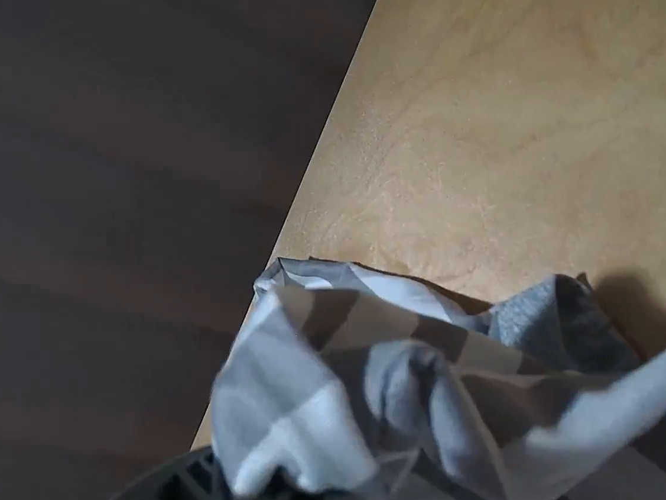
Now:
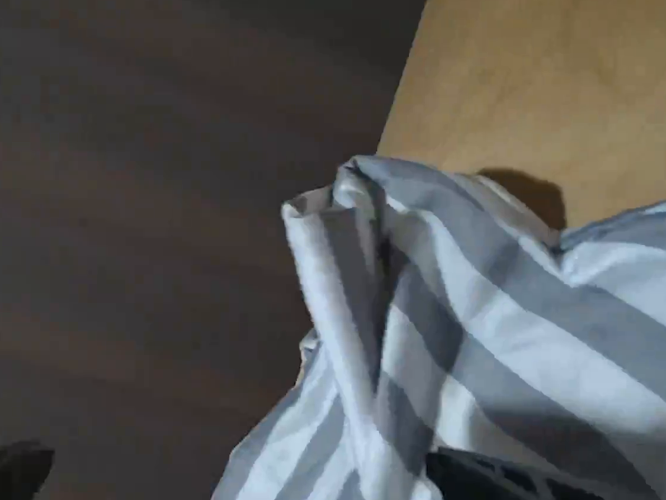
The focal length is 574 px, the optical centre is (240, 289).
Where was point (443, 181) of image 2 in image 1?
moved
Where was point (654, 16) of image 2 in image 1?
out of view
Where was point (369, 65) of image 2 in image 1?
out of view
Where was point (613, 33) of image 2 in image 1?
[600, 5]
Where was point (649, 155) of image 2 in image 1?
[623, 138]
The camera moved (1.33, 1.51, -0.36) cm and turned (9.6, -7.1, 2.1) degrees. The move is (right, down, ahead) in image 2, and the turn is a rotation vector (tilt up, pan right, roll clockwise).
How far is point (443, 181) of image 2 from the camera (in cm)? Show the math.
Match in image 1: it moved, so can't triangulate
Estimated depth ≈ 17.1 cm
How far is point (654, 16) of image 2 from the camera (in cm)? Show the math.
Match in image 1: out of view, so can't triangulate
Estimated depth ≈ 15.6 cm
